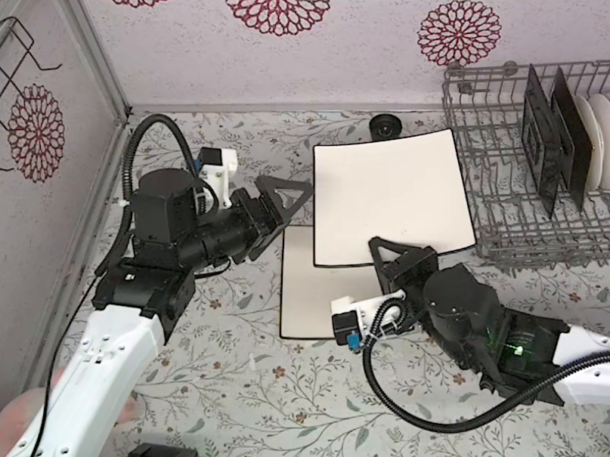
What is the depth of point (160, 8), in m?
1.08
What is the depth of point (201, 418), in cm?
83.0
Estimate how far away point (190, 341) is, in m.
0.90
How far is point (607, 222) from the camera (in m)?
1.05
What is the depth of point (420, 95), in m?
1.28
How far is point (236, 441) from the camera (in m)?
0.81
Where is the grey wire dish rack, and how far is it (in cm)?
(579, 165), 98.1 cm
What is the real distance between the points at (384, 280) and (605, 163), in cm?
55.0
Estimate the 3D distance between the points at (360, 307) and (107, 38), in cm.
82.1
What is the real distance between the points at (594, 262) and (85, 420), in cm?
82.9
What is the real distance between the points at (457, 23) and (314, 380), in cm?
72.4
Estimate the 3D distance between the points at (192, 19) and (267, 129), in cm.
26.7
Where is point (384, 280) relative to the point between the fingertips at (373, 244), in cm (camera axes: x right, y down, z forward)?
1.1, 3.0, -8.8
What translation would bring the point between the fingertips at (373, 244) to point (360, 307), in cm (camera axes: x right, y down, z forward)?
-1.7, 6.0, -9.7
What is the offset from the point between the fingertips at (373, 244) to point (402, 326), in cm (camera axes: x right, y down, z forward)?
3.1, 7.9, -10.7
